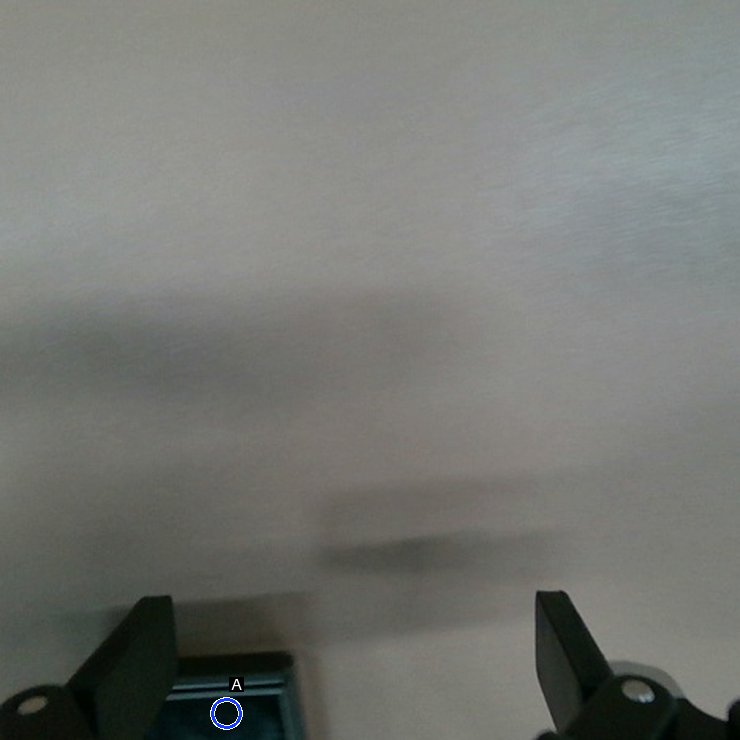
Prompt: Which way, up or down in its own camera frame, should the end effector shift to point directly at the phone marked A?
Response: Down

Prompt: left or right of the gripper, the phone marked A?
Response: Left

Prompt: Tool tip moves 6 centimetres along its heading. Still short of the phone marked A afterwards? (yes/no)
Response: No

